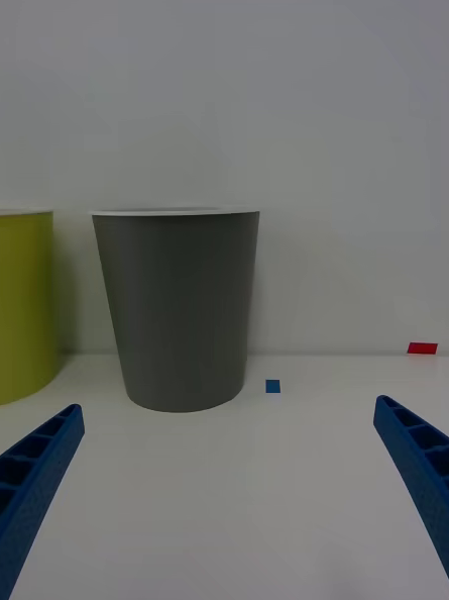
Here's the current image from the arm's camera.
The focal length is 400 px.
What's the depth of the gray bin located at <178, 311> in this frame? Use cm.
41.6 cm
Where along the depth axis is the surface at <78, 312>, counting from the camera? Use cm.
62.2 cm
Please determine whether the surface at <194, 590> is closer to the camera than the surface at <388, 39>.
yes
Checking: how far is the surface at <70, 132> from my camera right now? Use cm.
54.1 cm
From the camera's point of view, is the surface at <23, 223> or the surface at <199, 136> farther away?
the surface at <199, 136>
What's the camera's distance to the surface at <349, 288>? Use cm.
58.9 cm
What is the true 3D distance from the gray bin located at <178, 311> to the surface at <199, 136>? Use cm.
26.3 cm
